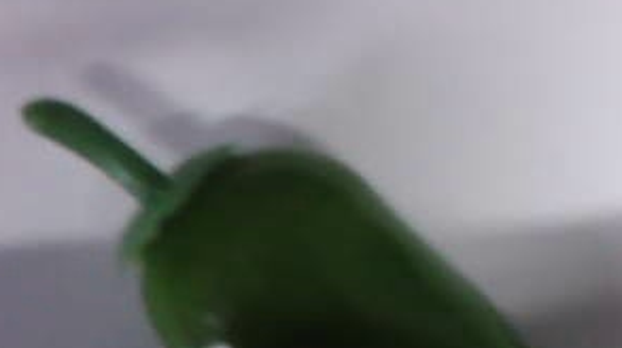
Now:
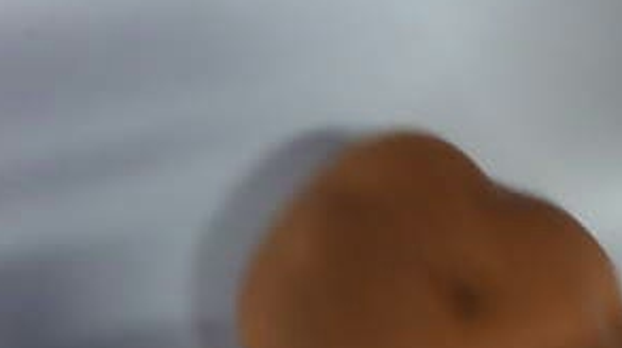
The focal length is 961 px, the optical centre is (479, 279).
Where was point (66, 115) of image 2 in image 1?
out of view
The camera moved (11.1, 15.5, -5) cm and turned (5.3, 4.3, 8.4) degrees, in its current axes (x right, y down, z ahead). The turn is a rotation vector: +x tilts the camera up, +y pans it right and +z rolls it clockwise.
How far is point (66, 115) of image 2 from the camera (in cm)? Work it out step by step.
In image 1: out of view, so can't triangulate
Estimated depth ~ 19.5 cm
